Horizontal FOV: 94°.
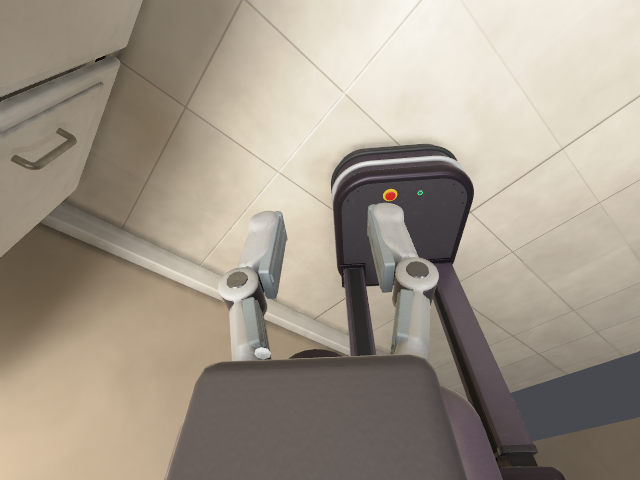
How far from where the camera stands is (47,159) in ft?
2.118

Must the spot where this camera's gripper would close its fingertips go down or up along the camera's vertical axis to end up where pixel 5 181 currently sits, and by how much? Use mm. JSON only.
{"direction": "up", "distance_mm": 130}

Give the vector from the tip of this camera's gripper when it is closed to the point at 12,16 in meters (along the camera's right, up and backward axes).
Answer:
(-0.452, 0.326, -0.319)

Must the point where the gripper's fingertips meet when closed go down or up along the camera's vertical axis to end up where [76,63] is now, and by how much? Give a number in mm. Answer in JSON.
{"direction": "up", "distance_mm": 401}

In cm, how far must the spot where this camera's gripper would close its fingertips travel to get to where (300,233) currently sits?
135.4

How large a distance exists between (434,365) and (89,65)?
266.0 centimetres

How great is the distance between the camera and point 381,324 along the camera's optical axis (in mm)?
2008

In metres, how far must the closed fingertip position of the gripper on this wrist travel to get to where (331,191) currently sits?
1.091

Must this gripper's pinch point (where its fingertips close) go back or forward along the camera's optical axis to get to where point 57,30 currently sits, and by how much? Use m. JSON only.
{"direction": "forward", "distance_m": 0.425}

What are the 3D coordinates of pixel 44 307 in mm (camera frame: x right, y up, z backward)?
(-1033, -253, -1127)

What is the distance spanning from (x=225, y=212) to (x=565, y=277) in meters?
1.878

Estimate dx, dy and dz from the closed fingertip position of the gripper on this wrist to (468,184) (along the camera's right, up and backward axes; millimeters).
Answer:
(482, 180, -859)

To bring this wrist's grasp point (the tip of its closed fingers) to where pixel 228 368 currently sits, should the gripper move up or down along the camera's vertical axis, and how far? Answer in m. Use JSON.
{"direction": "down", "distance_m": 0.018}

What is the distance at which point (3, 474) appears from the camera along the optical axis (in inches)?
33.37

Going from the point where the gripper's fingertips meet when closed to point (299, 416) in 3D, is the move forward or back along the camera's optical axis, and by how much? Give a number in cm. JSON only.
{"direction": "back", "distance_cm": 8.6}

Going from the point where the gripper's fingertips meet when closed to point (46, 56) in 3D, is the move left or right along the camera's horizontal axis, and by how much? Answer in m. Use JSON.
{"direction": "left", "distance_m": 0.511}

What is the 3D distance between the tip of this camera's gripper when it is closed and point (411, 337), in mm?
54

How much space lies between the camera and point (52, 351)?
3.508 ft

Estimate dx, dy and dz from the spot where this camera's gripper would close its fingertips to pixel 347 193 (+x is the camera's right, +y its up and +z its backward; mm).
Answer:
(89, 153, -878)

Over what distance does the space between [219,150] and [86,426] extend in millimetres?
1071
